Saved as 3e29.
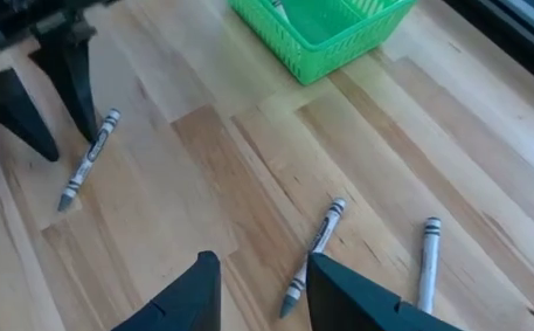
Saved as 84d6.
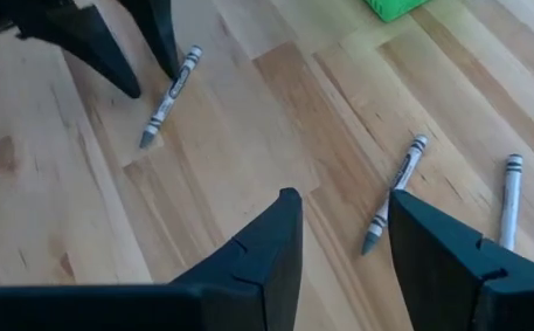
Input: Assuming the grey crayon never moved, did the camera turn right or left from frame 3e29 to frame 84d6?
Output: left
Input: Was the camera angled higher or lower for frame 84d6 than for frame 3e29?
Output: lower
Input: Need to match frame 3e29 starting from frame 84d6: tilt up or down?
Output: up
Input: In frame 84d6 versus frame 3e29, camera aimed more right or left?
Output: left
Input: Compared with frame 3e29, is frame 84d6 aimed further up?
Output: no
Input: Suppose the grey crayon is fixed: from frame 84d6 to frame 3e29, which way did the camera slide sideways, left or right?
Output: right
